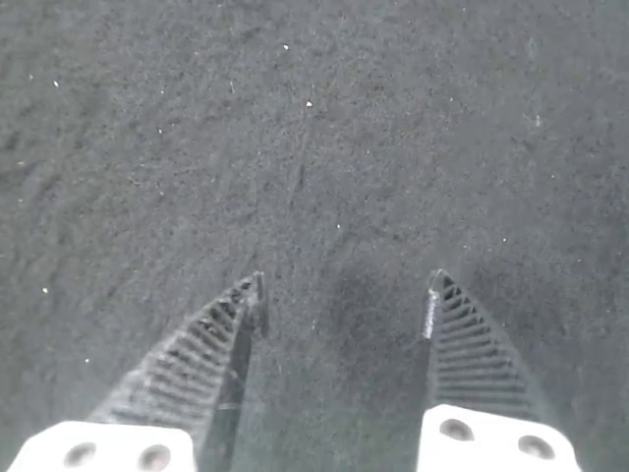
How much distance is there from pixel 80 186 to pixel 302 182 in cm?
8.0

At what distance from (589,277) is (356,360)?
0.087 meters

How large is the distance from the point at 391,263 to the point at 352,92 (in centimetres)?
6.4

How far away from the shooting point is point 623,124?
0.163 m

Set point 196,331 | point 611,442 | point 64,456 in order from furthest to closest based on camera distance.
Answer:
1. point 611,442
2. point 196,331
3. point 64,456

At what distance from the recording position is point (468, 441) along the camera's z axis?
74mm

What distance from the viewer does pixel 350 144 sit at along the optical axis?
0.163 metres

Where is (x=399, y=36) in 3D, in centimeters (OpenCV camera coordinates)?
(3.4, -7.2, 16.7)

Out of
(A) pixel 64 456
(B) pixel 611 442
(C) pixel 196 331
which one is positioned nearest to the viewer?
(A) pixel 64 456

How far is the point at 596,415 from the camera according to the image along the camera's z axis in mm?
153

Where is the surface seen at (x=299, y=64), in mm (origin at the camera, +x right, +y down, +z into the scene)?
(-4, -62, 167)

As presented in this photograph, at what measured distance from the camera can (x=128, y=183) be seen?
0.533 ft

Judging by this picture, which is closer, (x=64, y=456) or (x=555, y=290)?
(x=64, y=456)

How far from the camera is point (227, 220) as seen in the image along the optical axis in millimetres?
161

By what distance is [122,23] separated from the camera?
0.552ft

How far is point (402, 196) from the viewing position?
0.530 feet

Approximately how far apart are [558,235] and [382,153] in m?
0.069

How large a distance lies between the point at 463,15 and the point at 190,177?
0.118 metres

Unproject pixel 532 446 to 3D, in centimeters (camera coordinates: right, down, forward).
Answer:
(3.7, 3.6, 7.5)

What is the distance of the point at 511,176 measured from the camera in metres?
0.162

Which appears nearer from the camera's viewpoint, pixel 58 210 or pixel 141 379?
pixel 141 379

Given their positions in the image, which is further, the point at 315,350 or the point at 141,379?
the point at 315,350
